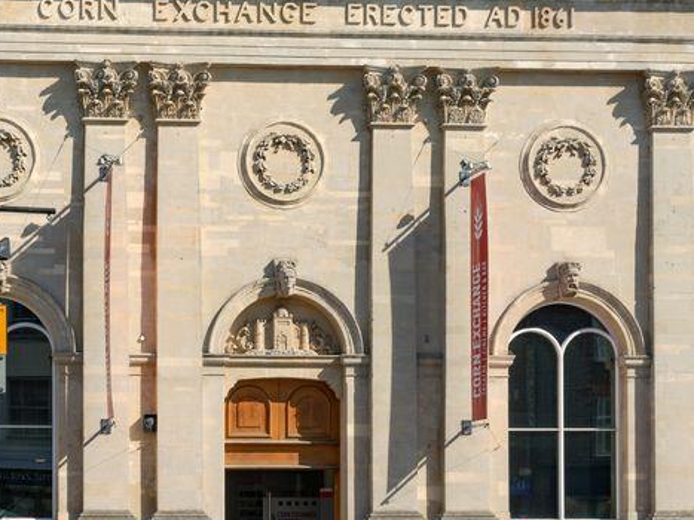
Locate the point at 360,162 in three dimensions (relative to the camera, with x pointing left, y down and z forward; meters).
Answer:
(-0.22, -1.61, 31.48)

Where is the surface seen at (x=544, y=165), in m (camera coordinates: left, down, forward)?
(-3.29, -1.57, 31.72)

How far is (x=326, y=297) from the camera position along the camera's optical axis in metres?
31.1

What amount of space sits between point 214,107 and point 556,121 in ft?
18.8

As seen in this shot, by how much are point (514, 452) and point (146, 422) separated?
20.0 ft

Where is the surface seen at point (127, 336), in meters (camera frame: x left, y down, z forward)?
(3.52, 1.22, 30.51)

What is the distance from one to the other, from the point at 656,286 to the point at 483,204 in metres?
3.48

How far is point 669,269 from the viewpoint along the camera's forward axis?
31781 mm

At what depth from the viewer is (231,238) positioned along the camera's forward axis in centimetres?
3107

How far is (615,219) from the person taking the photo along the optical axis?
31.9 metres

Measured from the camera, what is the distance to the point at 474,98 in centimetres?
3141

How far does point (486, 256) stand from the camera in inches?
1198

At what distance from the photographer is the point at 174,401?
3053 cm

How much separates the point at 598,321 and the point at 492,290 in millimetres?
1931

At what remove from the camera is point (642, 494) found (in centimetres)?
3176

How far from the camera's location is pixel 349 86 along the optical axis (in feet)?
103

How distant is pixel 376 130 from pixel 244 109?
2204mm

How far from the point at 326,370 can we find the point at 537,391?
3558 mm
